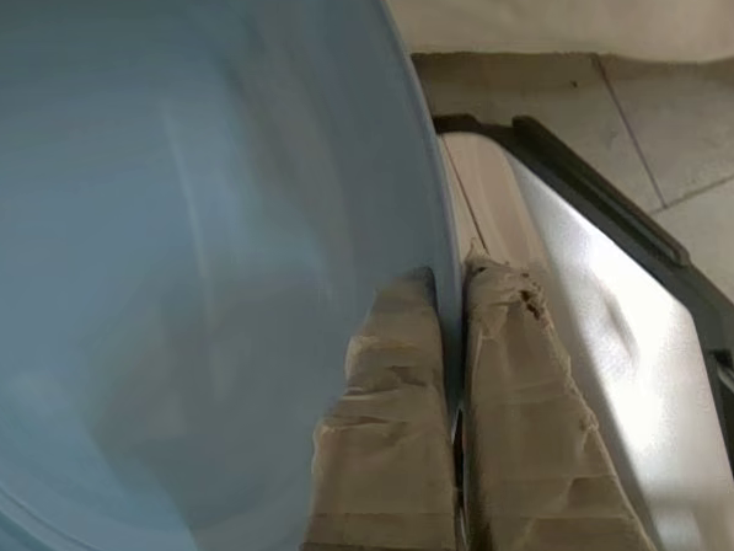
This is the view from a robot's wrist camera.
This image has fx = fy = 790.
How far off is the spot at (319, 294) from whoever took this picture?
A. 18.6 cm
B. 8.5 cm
A. 18.6 cm
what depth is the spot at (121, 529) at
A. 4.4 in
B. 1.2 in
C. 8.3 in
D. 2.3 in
C. 8.3 in
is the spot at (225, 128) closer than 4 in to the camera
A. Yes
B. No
B. No
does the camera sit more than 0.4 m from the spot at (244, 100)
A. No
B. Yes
A. No
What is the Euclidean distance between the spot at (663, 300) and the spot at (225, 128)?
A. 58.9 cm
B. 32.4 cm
B. 32.4 cm
